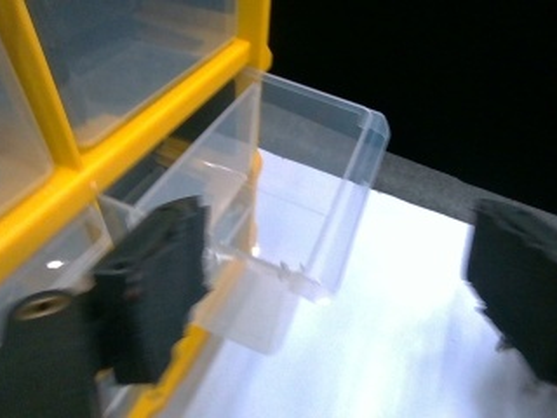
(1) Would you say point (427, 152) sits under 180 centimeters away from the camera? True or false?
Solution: True
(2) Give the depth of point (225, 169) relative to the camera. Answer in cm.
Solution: 21.7 centimeters
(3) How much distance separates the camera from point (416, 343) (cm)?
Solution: 32.6 centimeters
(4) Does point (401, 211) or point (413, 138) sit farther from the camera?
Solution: Point (413, 138)
